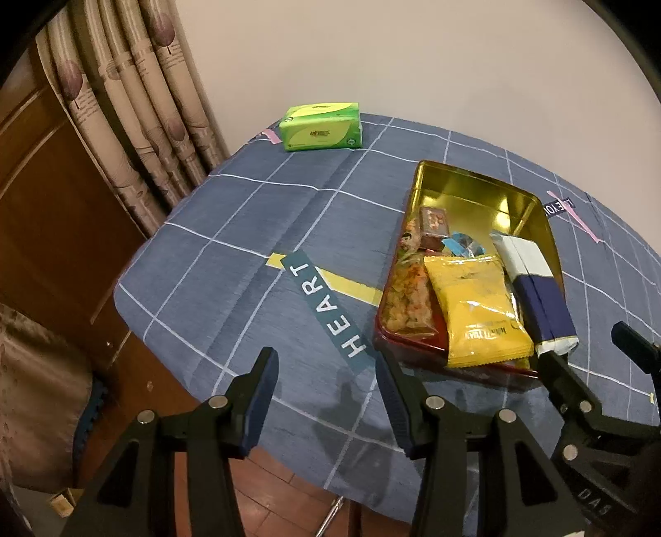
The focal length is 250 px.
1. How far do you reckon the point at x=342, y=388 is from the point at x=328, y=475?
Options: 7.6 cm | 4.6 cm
7.6 cm
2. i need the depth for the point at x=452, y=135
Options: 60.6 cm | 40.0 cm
40.0 cm
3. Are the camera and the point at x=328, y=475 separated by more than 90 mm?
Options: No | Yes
Yes
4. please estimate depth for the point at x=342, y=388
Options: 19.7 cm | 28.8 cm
19.7 cm
